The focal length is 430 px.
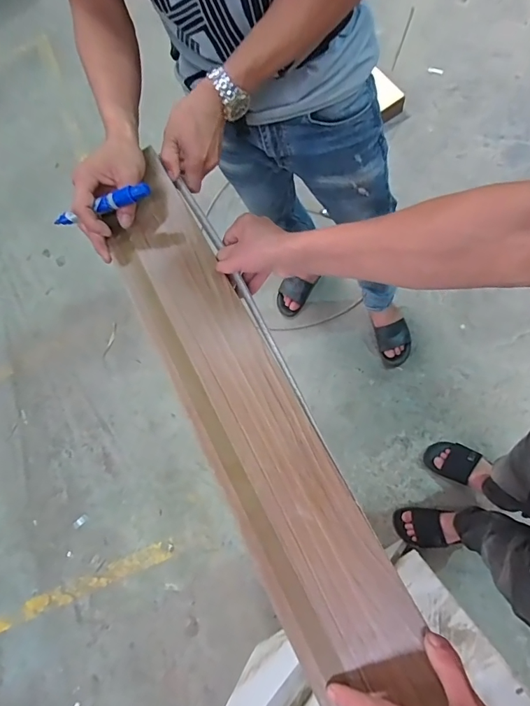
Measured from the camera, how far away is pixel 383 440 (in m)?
1.324

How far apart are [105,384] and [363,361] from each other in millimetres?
919

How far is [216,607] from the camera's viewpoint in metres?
1.298

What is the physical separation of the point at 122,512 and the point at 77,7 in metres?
1.322

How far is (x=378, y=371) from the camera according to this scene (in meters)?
1.404

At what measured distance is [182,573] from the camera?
133.7cm

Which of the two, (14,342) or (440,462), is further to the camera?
(14,342)

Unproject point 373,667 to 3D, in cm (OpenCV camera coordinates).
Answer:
(9.9, 28.7, 39.0)

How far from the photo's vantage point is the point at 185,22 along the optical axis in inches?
21.98

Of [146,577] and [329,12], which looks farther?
[146,577]

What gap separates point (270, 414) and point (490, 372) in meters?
1.179

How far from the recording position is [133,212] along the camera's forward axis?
54.8 cm

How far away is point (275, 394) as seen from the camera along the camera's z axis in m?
0.479

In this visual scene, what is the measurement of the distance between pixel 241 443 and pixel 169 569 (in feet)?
3.562

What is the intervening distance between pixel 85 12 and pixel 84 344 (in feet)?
3.897

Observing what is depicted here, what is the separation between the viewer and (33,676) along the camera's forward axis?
1319 mm

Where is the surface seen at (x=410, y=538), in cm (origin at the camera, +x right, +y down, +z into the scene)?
(40.7, 52.1, 120.0)

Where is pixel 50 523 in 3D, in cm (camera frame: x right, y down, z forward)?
(-72.7, 57.8, 145.0)

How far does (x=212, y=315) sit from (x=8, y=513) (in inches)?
55.61

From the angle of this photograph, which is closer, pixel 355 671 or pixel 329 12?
pixel 355 671

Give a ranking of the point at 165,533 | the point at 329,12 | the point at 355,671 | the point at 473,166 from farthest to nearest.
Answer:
the point at 473,166 → the point at 165,533 → the point at 329,12 → the point at 355,671

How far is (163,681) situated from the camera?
4.046 feet

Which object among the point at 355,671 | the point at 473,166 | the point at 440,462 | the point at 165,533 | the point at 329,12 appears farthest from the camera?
the point at 473,166
